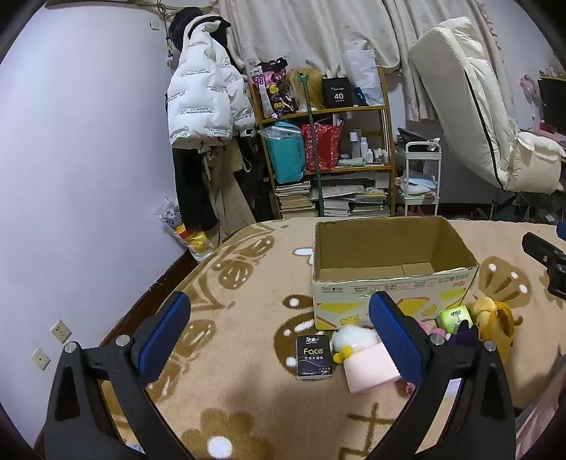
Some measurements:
### Give me the depth of pixel (366,86). [cm]
86.1 centimeters

### how far away is pixel (175,262) from the camera in this shot
[cm]
125.1 centimeters

### which is nearer, pixel (375,376) or pixel (128,92)
Pixel (375,376)

### checking depth order, pixel (220,172) or pixel (95,275) nearer the camera?
Pixel (95,275)

### How far away does pixel (141,218) sit from the point where this was shot (cm)?
101.4 centimeters

### Any idea how far pixel (375,376) is from pixel (95,275) (cm)?
115.2 centimeters

### Report the point-to-point distance between pixel (141,218) and pixel (366,86). [cm]
137.0 centimeters

